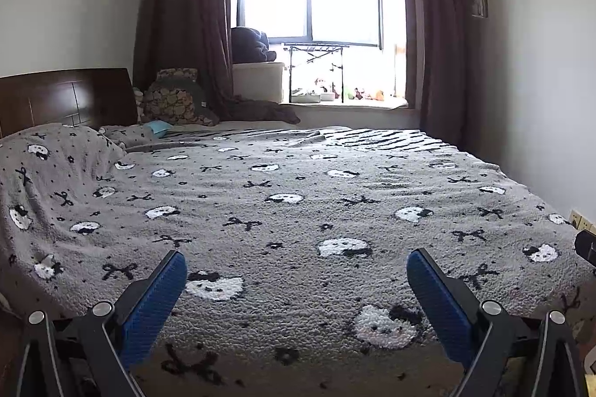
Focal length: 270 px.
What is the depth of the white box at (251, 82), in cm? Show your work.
Physical span ≈ 35.5 cm
Endpoints: (233, 82), (282, 82)
Span in pixels = 282 - 233 = 49 px
Distance = focal length · physical span / span in pixels = 270 · 35.5 / 49 = 195.6 cm
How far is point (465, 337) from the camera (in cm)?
6.0
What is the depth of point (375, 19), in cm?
233.8
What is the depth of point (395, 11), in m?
1.97
